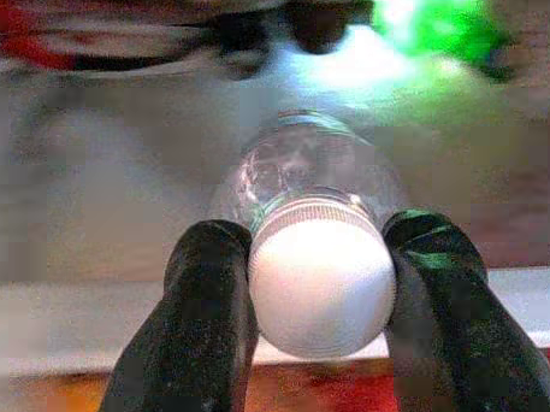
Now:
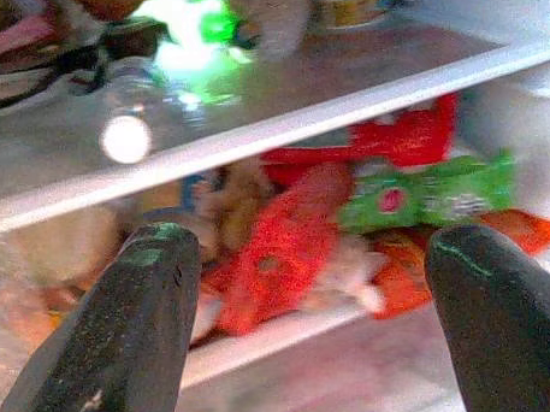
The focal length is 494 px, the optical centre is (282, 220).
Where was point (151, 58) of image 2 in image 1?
[339, 49]
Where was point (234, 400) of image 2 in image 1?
out of view
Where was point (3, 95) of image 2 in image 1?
[122, 52]
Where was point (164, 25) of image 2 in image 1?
[369, 5]
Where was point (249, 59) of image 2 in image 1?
[491, 98]
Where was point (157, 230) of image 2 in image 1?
on the gripper
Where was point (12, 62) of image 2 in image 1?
[149, 7]
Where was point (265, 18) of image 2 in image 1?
[544, 42]
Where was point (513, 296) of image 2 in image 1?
on the gripper
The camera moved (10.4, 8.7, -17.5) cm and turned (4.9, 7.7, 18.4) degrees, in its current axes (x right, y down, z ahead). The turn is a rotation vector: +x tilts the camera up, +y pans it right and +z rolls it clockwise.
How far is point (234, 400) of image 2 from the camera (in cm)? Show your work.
Same point in image 1: out of view, so can't triangulate
Depth by eye ≈ 54.1 cm
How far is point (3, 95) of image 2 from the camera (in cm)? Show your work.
Same point in image 1: (122, 52)
Lens distortion: small
Without the rotation = (122, 52) rotated by (-4.9, -7.7, -18.4) degrees = (9, 160)
Shift in y = 160 - 95 = 65 px
Pixels from centre = 160 - 220 = -60 px
Depth = (focal length * move down - pixels from centre * move ahead) / shift = (494 * 8.7 - (-60) * (-17.5)) / 65 = (4297.8 - 1050) / 65 = 3247.8 / 65 = 50.0 cm
